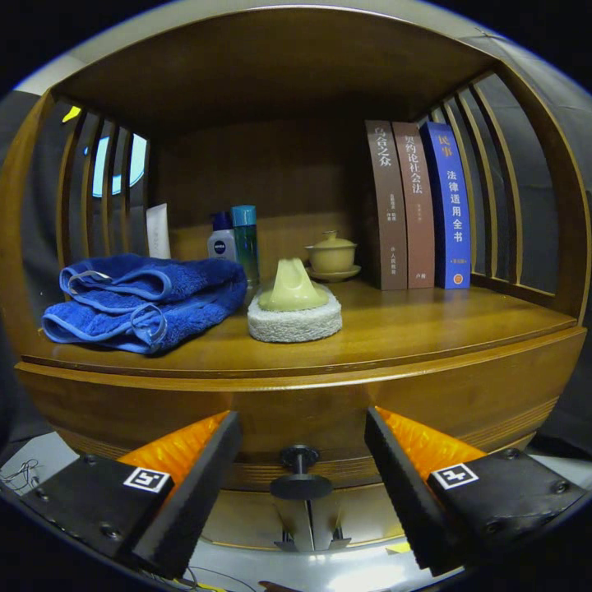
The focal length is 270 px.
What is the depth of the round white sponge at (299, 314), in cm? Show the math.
Physical span ≈ 6.6 cm
Edges: (247, 317), (339, 312)
Span in pixels = sqrt((339 - 247)^2 + (317 - 312)^2) = 92 px
Distance = focal length * physical span / span in pixels = 270 * 6.6 / 92 = 19.4 cm
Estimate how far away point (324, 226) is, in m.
0.462
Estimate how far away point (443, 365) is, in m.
0.138
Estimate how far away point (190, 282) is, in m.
0.218
